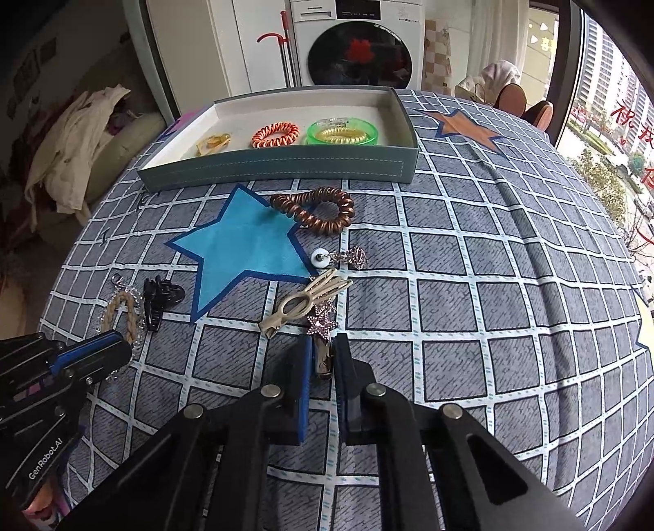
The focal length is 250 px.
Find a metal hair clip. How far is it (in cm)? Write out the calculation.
Position in the image: (328, 284)
Edges: (260, 329), (341, 277)
Size in pixels = √((341 - 260)² + (329 - 277)²) = 96 px
True size ≈ 5.5 cm
Distance = focal length × true size / size in pixels = 250 × 5.5 / 96 = 14.3 cm
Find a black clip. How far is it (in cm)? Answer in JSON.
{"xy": [162, 295], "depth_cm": 14.1}
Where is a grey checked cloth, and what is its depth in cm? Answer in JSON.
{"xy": [493, 301], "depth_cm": 13.3}
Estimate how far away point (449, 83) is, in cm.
88.6
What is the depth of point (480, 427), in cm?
5.5
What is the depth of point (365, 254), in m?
0.160
